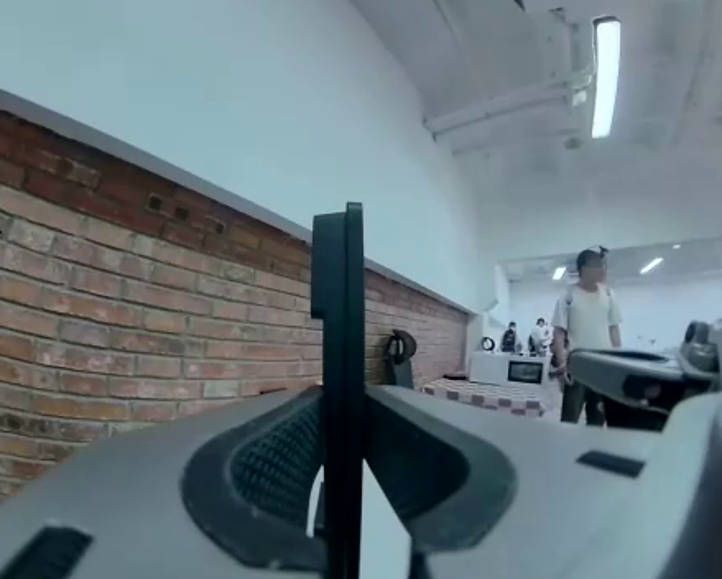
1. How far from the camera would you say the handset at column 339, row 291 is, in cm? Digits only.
10.8
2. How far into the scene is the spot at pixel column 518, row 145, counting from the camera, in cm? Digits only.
218.4
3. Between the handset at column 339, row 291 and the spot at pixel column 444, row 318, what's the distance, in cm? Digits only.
222.3
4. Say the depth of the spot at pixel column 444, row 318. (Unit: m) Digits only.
2.181
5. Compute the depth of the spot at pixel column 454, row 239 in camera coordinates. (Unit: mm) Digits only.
2109
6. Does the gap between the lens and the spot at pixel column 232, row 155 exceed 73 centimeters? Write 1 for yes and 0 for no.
0
